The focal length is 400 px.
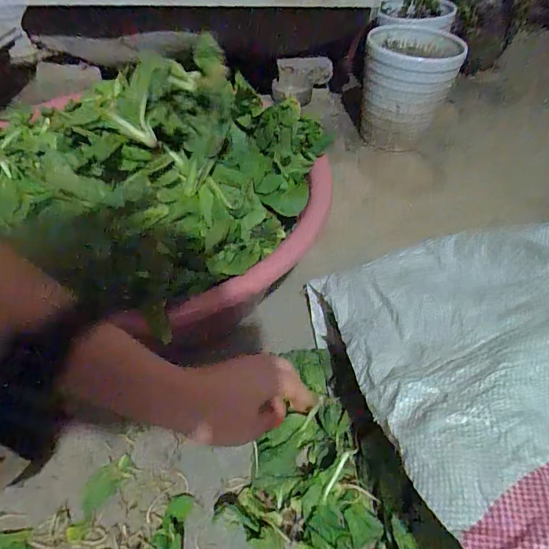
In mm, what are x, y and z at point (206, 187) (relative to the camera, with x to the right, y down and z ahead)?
(-69, -89, 406)

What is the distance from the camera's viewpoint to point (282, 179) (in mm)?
455

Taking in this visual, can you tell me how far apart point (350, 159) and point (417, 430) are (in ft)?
2.123

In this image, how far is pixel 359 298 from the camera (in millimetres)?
469

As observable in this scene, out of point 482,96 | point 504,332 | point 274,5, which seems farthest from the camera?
point 482,96

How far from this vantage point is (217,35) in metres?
0.762

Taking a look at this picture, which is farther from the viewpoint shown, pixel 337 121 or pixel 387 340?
pixel 337 121

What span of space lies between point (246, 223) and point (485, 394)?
0.873 feet

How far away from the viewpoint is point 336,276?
1.743 feet

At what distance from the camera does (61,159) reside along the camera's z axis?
1.117ft

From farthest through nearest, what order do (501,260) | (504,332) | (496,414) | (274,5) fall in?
(274,5)
(501,260)
(504,332)
(496,414)

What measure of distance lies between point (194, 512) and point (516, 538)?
0.294m

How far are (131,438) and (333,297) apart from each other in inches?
11.09

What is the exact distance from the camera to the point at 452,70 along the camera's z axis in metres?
0.700

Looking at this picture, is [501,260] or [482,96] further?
[482,96]

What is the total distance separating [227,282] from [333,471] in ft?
0.684

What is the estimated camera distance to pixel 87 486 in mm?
405

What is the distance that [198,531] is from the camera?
38.3cm

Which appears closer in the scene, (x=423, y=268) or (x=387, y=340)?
(x=387, y=340)

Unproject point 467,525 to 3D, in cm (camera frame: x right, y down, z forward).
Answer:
(10.6, 13.8, 21.9)

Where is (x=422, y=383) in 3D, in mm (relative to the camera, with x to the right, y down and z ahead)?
(115, 85, 312)

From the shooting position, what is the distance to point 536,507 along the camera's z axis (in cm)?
21.6

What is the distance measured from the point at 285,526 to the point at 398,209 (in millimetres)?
552
